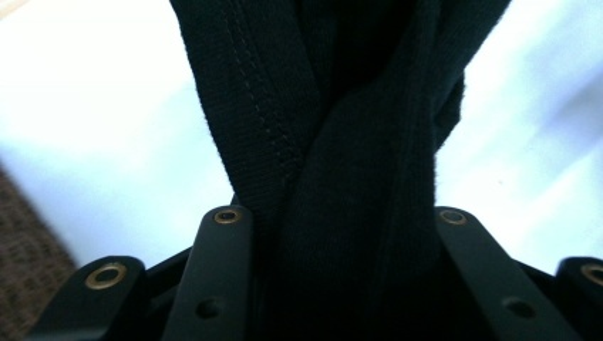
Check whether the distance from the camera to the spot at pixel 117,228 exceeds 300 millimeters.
no
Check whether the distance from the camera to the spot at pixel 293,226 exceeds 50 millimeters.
yes
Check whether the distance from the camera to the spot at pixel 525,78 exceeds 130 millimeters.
yes
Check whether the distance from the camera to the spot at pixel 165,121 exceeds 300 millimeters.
no
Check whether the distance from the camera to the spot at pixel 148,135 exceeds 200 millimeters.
yes
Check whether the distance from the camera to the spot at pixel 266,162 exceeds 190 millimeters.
no
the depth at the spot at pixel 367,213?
70 millimeters
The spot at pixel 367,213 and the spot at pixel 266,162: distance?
30 millimeters
